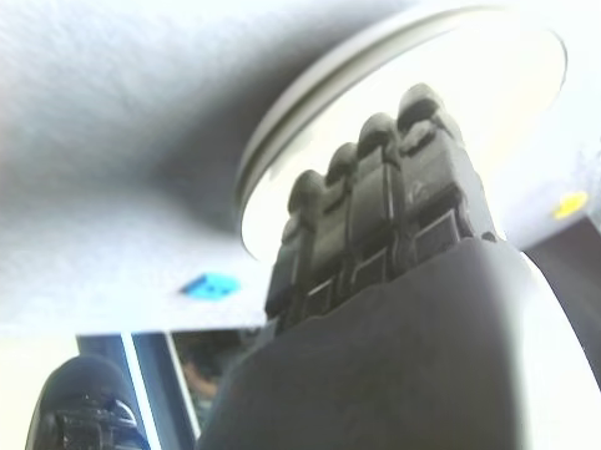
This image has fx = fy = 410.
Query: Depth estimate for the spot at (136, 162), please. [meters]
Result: 0.192 meters
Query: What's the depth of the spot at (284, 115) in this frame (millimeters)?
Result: 165 millimeters
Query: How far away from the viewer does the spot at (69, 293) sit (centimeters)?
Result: 26.5 centimeters
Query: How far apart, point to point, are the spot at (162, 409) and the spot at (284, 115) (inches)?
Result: 22.1 inches
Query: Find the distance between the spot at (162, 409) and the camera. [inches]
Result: 23.2 inches
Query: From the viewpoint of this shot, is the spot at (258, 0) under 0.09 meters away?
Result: No
